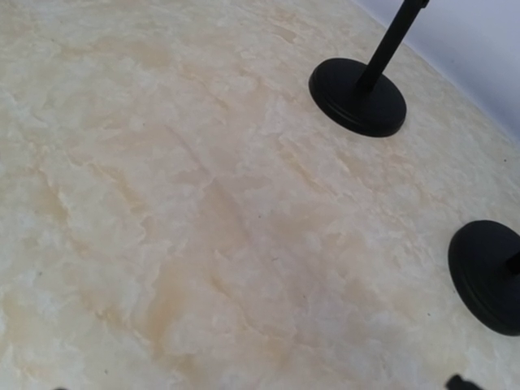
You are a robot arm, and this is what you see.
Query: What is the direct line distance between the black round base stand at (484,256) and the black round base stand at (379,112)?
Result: Roughly 177 millimetres.
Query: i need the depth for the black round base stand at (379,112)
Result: Roughly 417 millimetres.
